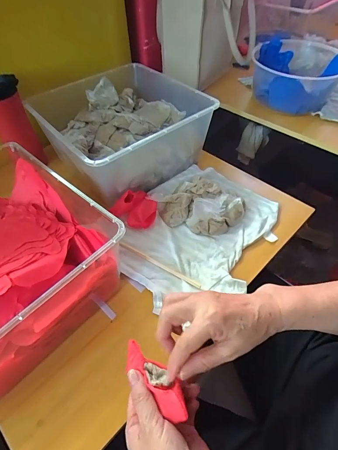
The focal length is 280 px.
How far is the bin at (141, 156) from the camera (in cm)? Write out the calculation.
Opposite edges: (63, 161), (215, 98)
Real span: about 35.8 cm
Apparent span = sqrt((215 - 63)^2 + (161 - 98)^2) = 165 px
Depth = focal length * real span / apparent span = 280 * 35.8 / 165 = 60.8 cm
